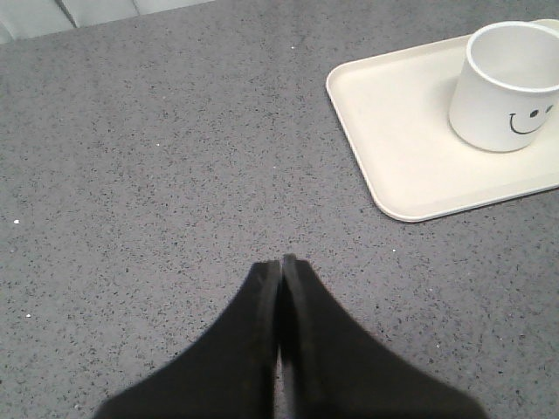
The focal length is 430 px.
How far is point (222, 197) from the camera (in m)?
0.43
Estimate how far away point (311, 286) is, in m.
0.10
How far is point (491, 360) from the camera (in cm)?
32.2
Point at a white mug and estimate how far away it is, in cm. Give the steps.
Location: (505, 96)
Edges: (491, 150), (526, 23)
Size in the image = √((526 − 491)² + (150 − 23)²) = 132 px
Actual size ≈ 11.8 cm
Distance = focal length × actual size / size in the image = 430 × 11.8 / 132 = 38.4 cm
